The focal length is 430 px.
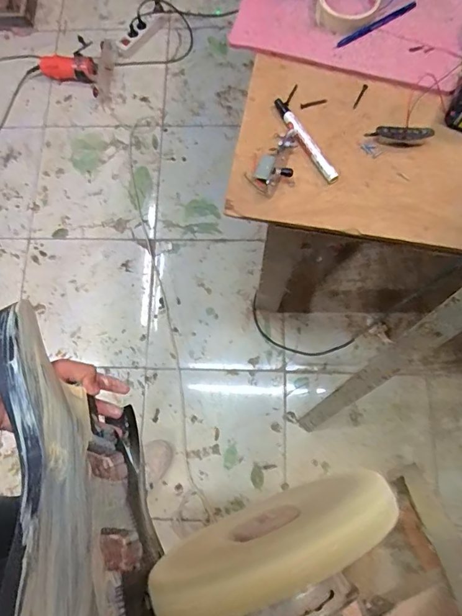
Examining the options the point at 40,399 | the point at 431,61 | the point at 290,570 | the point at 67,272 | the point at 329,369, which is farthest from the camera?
the point at 67,272

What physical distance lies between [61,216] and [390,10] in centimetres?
108.0

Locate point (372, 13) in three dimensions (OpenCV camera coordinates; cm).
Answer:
(20.2, -41.8, 61.2)

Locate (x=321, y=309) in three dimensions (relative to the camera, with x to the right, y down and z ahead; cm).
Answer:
(27.4, 0.5, 129.5)

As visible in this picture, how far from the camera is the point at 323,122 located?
605 millimetres

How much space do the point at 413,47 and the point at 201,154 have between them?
857mm

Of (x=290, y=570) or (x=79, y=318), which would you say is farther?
(x=79, y=318)

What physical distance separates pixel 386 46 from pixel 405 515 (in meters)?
1.022

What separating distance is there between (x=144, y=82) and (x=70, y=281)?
0.719m

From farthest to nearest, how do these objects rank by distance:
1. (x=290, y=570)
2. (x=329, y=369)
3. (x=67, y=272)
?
(x=67, y=272) → (x=329, y=369) → (x=290, y=570)

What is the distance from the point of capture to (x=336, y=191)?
1.879 feet

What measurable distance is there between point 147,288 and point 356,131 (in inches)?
33.44

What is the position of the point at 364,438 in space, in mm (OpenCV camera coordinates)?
(360, 354, 1165)

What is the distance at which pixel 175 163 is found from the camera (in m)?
1.378

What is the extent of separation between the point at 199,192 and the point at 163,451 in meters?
0.794

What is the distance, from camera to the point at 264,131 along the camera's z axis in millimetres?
609

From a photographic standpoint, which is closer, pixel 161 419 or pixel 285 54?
pixel 285 54

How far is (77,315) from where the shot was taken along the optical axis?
51.60 inches

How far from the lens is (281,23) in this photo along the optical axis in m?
0.634

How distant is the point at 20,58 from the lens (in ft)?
4.913

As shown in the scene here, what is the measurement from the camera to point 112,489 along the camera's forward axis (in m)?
0.459

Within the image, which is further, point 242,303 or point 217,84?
point 217,84

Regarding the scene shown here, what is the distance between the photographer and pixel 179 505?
114.5 centimetres
